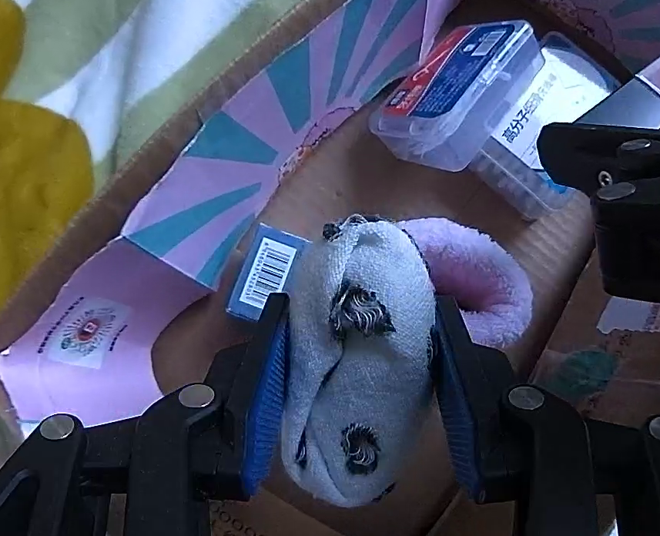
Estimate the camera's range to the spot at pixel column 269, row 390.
3.7 inches.
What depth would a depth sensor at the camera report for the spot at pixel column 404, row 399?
3.8 inches.
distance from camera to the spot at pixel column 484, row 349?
3.8 inches.
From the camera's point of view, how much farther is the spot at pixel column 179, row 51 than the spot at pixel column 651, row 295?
5.9 inches.
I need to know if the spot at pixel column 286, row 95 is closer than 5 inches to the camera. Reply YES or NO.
NO.
